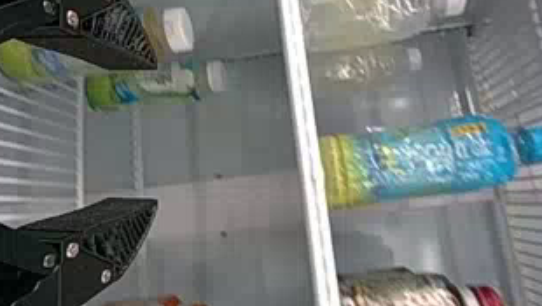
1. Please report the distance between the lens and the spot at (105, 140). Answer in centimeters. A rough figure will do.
It's about 62 cm away.
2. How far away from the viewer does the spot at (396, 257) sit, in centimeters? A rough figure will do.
58 cm.
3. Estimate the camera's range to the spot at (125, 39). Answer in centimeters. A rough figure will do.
About 16 cm from the camera.
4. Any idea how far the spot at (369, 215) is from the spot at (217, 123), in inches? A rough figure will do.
Around 11 in, point to point.
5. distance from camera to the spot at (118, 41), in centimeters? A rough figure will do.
Estimated at 15 cm.
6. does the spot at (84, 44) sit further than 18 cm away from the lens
No
